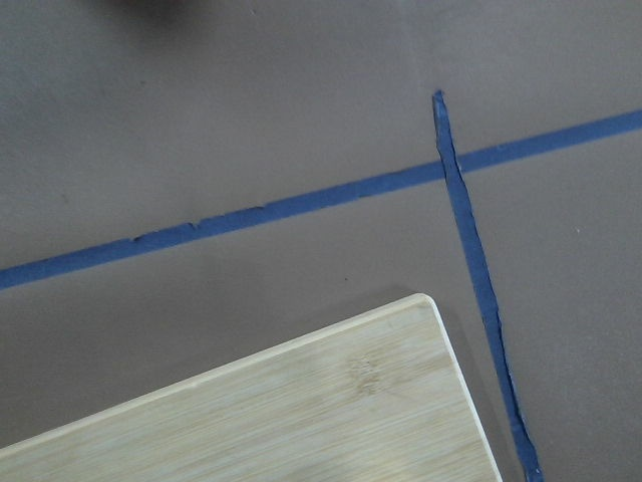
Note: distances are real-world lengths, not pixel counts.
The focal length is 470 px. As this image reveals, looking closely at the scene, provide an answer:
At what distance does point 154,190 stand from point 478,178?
0.549 feet

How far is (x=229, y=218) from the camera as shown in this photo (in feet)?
0.787

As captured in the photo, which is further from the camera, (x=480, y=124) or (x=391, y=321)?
(x=480, y=124)

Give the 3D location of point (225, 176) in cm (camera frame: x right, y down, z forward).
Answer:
(-5.0, -3.5, 24.1)

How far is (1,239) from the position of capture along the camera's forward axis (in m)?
0.238

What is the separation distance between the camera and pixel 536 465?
0.772 feet

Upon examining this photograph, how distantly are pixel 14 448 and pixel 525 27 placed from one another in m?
0.334

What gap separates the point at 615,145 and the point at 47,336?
310 millimetres

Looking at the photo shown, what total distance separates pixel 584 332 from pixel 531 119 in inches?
4.48

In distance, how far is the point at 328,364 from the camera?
223 mm

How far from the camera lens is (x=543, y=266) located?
24.1 cm

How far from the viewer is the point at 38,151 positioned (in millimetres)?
240

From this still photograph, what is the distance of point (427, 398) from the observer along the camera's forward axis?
0.221 m

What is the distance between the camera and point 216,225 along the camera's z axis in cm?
24.0

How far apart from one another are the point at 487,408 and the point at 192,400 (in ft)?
0.480

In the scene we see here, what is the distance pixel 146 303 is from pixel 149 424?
58 mm

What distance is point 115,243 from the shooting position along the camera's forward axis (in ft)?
0.782

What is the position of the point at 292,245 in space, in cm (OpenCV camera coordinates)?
(-1.5, 0.1, 24.0)

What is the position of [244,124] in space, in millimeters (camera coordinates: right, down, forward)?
(-40, -62, 242)
